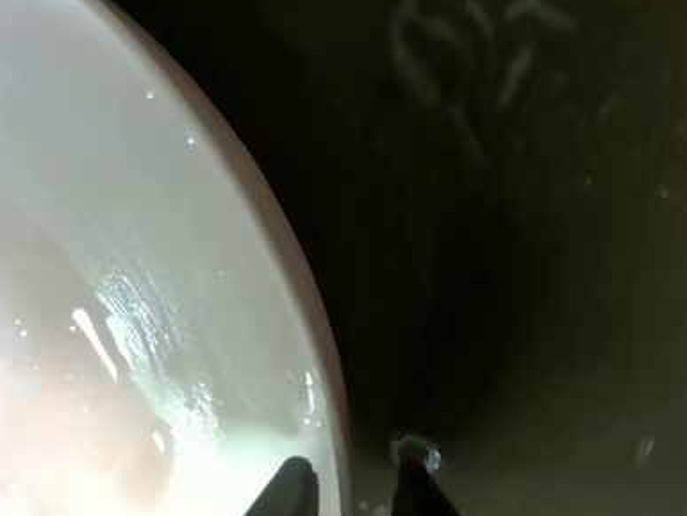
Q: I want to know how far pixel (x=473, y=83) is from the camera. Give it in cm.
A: Around 8.2 cm.
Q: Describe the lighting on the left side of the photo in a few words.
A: Very bright, with overexposed glare
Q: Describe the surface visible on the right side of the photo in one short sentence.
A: It is a dark, slightly shiny surface with a few pale smudges and wet-looking spots.
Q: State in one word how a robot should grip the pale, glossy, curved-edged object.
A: Gently
